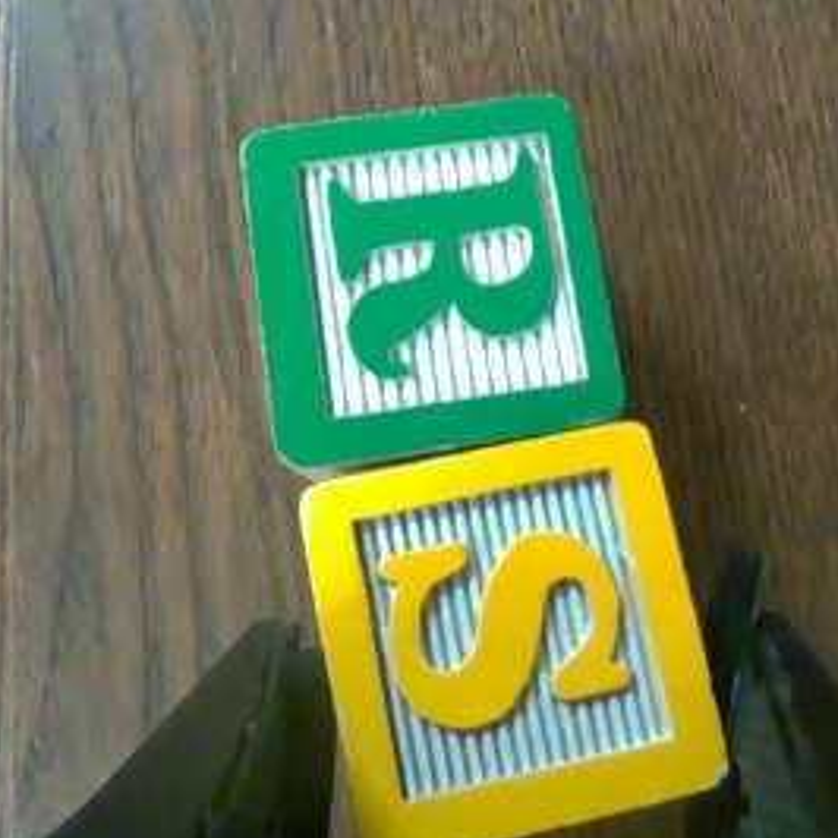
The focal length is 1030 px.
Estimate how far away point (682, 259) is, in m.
0.124
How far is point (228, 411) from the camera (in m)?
0.117
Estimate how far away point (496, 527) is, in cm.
8.5
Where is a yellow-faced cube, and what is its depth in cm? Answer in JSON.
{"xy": [530, 723], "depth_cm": 8.2}
